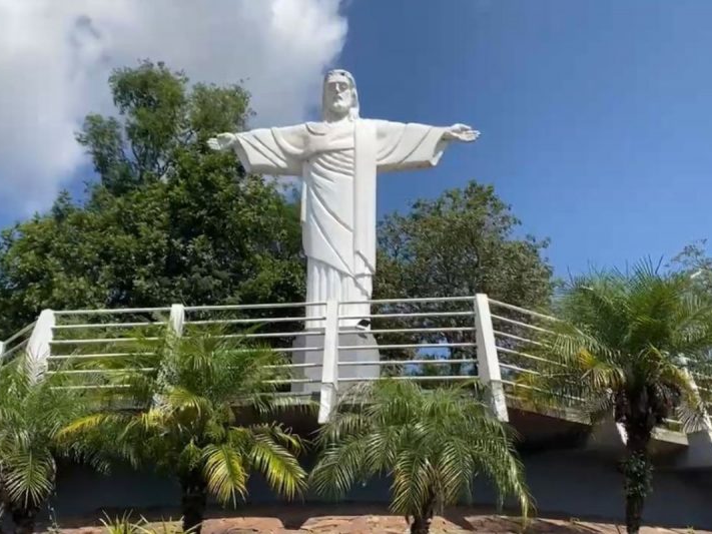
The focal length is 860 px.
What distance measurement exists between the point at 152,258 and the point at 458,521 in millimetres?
12820

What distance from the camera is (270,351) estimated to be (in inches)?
394

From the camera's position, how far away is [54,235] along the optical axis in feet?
72.2

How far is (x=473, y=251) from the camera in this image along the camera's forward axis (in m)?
24.3

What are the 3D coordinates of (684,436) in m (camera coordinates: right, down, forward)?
(4.58, 2.36, 12.08)

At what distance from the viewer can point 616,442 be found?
11.8 m

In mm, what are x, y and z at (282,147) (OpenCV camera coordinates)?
(-1302, -2122, 15284)

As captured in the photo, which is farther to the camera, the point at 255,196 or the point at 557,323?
the point at 255,196

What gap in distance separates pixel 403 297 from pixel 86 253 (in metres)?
8.69

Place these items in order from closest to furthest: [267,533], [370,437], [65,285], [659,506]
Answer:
[370,437], [267,533], [659,506], [65,285]

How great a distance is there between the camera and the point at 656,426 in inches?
419

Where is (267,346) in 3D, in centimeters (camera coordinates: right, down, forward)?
(-109, 98, 1065)

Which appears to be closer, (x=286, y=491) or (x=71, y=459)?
(x=286, y=491)

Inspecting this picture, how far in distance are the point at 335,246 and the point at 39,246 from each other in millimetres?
10840

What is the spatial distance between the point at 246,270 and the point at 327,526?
12.3m

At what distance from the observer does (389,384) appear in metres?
9.57

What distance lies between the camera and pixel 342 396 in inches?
407

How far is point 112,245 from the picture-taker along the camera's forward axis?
21.5 metres

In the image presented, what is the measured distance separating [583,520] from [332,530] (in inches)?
150

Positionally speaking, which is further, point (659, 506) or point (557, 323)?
point (659, 506)

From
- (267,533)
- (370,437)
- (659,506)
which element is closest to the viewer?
(370,437)

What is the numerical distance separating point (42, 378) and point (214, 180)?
12390 mm

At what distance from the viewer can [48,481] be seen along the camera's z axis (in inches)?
382
